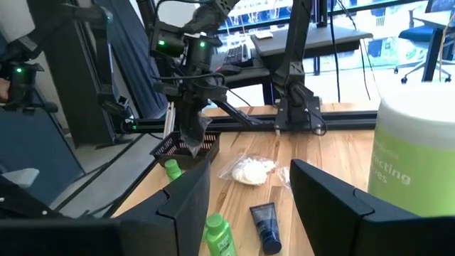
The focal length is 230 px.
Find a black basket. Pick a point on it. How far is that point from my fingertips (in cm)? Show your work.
Where the fingertips would meet: at (254, 167), depth ~ 10.9 cm
Black basket: at (174, 148), depth ~ 62.5 cm
Ahead = object depth - fingertip depth = 62.5 - 10.9 = 51.6 cm
Right of the fingertips ~ -16.7 cm
Down from the fingertips ~ 3.6 cm
Distance = sqrt(ahead**2 + right**2 + down**2) = sqrt(51.6**2 + (-16.7)**2 + 3.6**2) = 54.4 cm
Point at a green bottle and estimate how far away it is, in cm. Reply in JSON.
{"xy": [218, 234], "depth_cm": 29.4}
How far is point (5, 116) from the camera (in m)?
1.694
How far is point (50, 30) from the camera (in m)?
0.522
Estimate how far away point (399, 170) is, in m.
0.255
